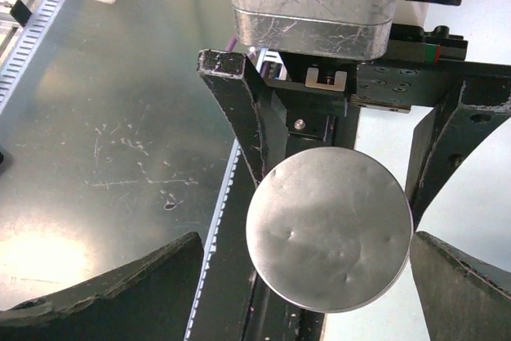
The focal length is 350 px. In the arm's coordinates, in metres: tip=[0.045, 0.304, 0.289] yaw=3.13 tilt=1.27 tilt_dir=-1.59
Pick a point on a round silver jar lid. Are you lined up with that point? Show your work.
Round silver jar lid: pixel (330, 222)
Spot straight below the gripper: (304, 250)
Gap right in the image ≈ 0.013 m
Gap up in the image ≈ 0.013 m
Image right, in the arm's axes = (cos(yaw), sin(yaw)) = (cos(3.13), sin(3.13)) = (-1.000, 0.012)
Image up, in the arm's axes = (-sin(yaw), cos(yaw)) = (-0.012, -1.000)
Move = gap right × image right + gap up × image up = 0.013 × (-1.000, 0.012) + 0.013 × (-0.012, -1.000) = (-0.013, -0.013) m
Target = tip + move = (0.045, 0.304) + (-0.013, -0.013) = (0.032, 0.291) m
Distance to move = √((-0.013)² + (-0.013)²) = 0.018 m
Lined up (within 0.02 m)? 0.018 < 0.02, so yes
